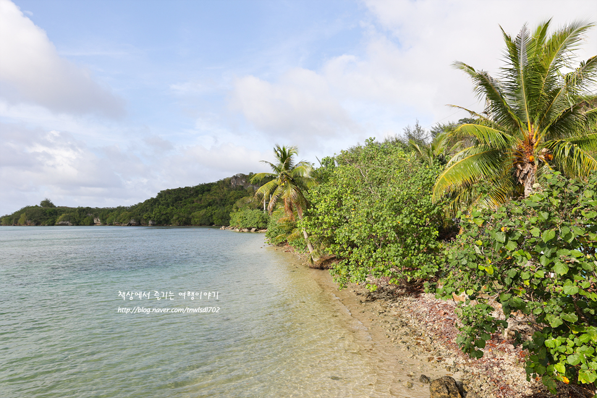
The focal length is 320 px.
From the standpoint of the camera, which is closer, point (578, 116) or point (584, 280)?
point (584, 280)

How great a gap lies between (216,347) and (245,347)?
0.82 meters

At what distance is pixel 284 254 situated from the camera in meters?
30.5

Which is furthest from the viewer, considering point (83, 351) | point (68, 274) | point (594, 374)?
point (68, 274)

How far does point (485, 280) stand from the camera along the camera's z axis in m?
4.40

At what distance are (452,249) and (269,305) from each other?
9328 mm

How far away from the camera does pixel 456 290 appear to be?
478 cm

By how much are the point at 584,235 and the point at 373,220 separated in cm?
814

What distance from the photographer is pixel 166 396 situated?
6.45 m

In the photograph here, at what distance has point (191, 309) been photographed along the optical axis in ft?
41.1

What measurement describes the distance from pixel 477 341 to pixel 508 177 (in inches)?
338

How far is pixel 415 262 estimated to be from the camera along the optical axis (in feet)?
34.3

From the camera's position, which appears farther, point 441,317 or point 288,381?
point 441,317

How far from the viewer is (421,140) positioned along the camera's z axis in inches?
1550

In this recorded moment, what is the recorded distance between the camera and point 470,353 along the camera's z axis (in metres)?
4.94

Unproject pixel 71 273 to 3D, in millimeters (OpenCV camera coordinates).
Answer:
(-15666, 5137, 21922)

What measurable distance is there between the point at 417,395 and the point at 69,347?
9.37m

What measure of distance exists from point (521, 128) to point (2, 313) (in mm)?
20356

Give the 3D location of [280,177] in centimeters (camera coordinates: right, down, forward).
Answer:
(-119, -148, 2142)

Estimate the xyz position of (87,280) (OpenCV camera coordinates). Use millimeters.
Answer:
(-12835, 4942, 19328)

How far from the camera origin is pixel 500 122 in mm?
11406

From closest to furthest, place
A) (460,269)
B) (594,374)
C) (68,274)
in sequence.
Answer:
(594,374)
(460,269)
(68,274)

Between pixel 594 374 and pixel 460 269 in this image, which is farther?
pixel 460 269
